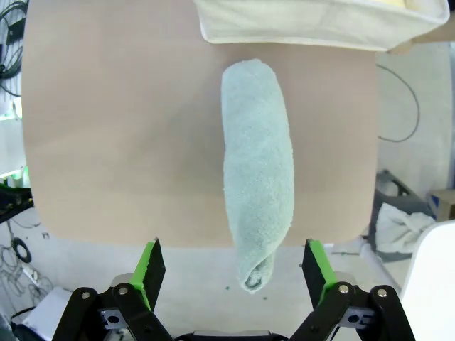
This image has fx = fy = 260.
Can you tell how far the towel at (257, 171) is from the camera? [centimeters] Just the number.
21.5
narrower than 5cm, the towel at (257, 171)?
Nope
